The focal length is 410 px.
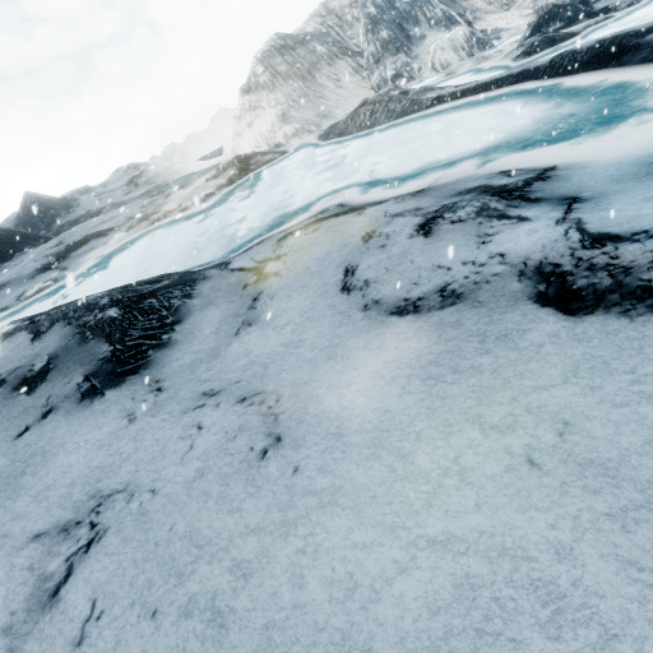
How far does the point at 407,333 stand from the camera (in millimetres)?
3572

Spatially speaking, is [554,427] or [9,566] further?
[9,566]

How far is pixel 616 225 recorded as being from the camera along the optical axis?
10.7 ft

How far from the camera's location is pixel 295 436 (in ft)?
10.4

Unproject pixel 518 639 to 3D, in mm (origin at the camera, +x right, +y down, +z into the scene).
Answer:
(782, 1269, 1745)

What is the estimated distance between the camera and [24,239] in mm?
27154

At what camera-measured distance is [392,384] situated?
3215 mm

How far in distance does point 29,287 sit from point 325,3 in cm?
2574

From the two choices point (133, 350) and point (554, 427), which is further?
point (133, 350)

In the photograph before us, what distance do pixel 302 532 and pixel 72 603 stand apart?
1530 millimetres

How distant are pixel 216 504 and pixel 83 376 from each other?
10.8 ft

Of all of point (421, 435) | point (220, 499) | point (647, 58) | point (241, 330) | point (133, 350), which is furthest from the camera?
point (647, 58)

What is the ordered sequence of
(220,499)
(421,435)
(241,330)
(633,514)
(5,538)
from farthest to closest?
(241,330), (5,538), (220,499), (421,435), (633,514)

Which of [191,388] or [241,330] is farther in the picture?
[241,330]

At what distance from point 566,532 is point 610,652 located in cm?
44

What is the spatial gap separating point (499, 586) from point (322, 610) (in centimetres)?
86

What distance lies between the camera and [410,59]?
21.3m

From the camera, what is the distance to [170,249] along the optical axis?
42.0 ft

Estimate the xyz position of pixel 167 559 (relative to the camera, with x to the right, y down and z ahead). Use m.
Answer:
(-1.01, 1.46, 2.68)

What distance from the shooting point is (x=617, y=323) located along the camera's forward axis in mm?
2638

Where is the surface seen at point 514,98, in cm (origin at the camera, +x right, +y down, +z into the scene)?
(479, -581, 1005)

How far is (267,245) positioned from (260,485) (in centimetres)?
510

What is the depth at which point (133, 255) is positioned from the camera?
14.1 m
